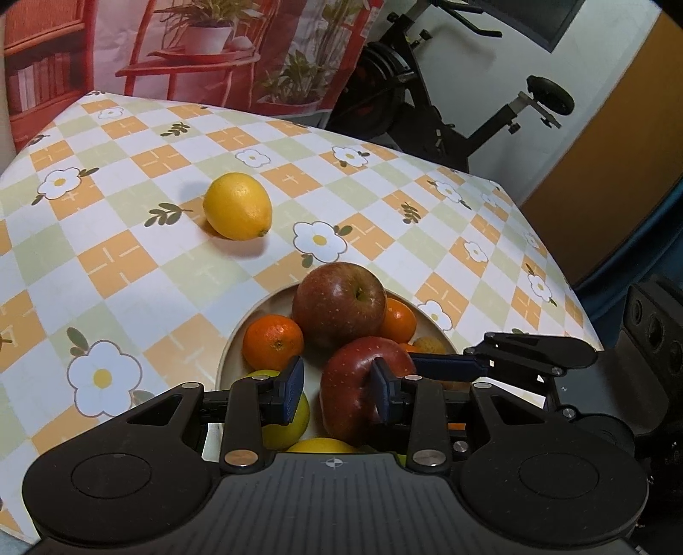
Estimate the real-world distance between the point at (169, 71) and the point at (138, 265). I need it in m. ~0.709 m
Can you tell how far the point at (111, 182) is from the camera? I need it in m. ~0.260 m
Guess how far the point at (378, 37) is from the lens. I need it in m. ~1.075 m
How far is the point at (250, 238) from me, looking through this camera? I need it in m. ~0.267 m
